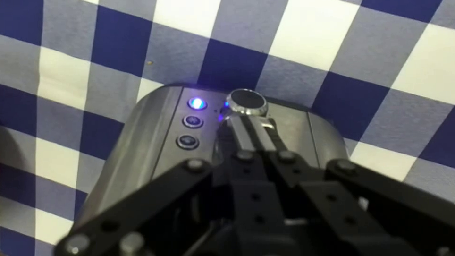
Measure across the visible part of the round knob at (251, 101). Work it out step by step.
Actual span ≈ 2.4 cm
Opposite edges: (226, 99), (267, 103)
Apparent span = √((267 − 226)² + (103 − 99)²) = 41 px
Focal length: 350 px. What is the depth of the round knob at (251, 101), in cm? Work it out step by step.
Distance = focal length × actual span ÷ apparent span = 350 × 2.4 ÷ 41 = 20.5 cm
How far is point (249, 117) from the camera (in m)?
0.167
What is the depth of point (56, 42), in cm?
26.0
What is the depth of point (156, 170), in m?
0.166
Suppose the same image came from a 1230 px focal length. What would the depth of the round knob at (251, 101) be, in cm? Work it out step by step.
Distance = focal length × actual span ÷ apparent span = 1230 × 2.4 ÷ 41 = 72.0 cm
